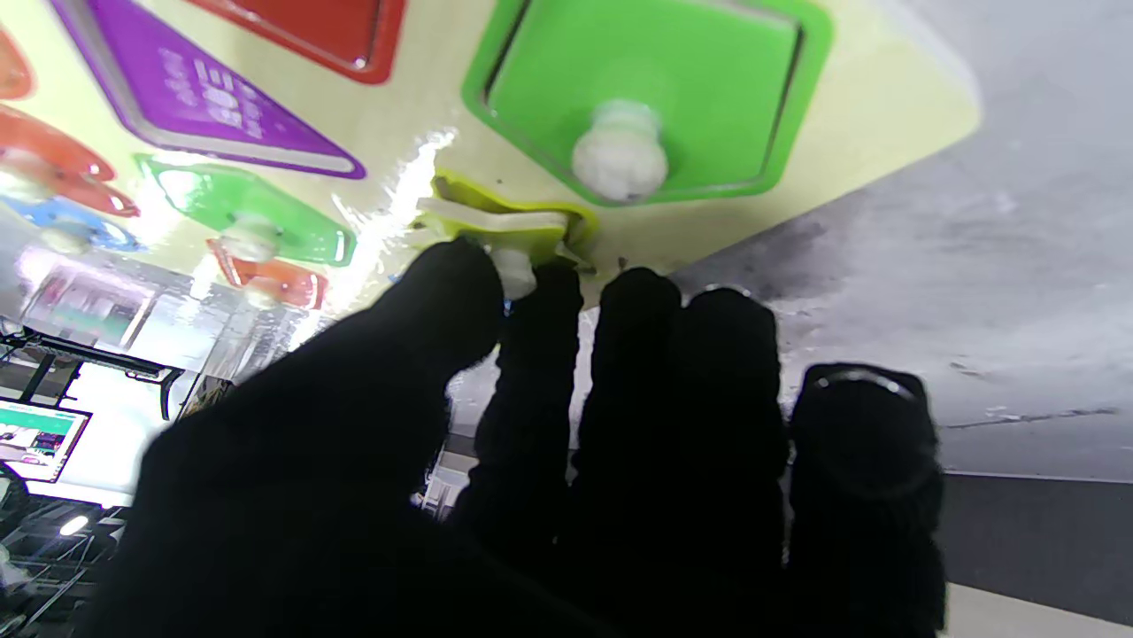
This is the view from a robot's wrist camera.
[request] The white knob at (620, 151) width (centimeters)? Digits only.
[reply] 1.3
